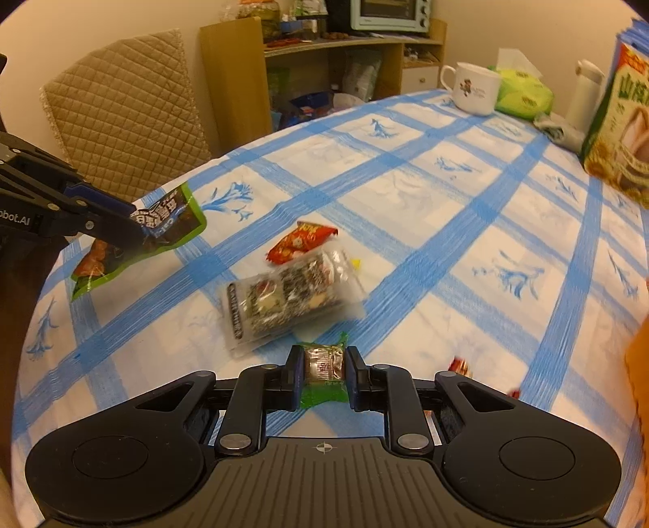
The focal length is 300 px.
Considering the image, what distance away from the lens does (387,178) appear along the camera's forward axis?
0.28 m

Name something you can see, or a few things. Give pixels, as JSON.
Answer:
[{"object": "clear plastic packet", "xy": [292, 300]}]

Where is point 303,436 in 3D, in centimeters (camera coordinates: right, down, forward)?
(-1.0, 8.1, 14.5)

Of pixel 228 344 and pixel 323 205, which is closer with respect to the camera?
pixel 228 344

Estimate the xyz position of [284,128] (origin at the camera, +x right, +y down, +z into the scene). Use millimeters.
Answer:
(-119, -468, 846)

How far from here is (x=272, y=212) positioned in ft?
0.84

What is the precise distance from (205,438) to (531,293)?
0.23 metres

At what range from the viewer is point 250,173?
11.68 inches

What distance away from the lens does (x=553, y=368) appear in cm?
15.6

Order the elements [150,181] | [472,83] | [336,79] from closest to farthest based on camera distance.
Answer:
[472,83]
[150,181]
[336,79]

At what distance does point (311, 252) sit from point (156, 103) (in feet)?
2.71

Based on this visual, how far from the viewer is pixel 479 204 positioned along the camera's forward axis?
260mm

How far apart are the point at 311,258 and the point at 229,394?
10.6cm

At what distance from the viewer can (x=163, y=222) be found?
17.2 centimetres

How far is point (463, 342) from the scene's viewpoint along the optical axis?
17.4 centimetres

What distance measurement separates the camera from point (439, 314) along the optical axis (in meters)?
0.19

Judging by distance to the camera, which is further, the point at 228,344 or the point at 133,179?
the point at 133,179

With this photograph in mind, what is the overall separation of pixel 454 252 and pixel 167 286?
22.2 centimetres
